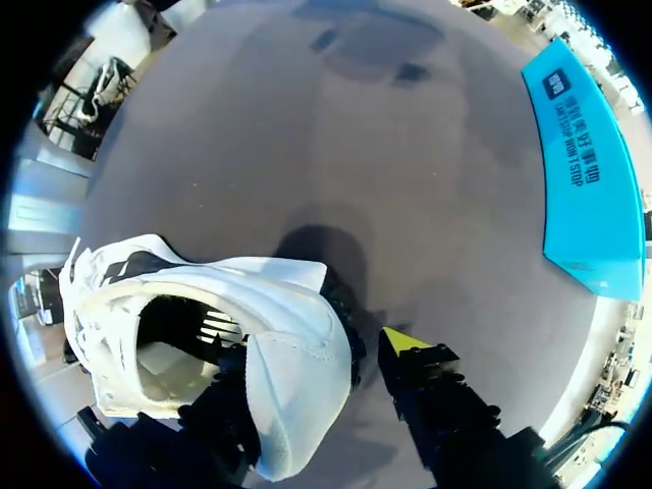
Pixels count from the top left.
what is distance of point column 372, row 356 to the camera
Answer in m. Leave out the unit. 0.155
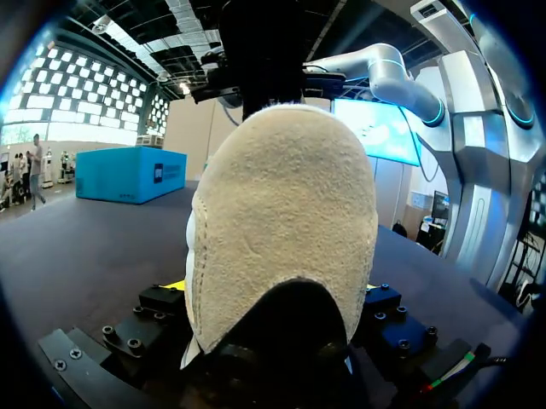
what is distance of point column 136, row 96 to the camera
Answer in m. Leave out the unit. 3.979
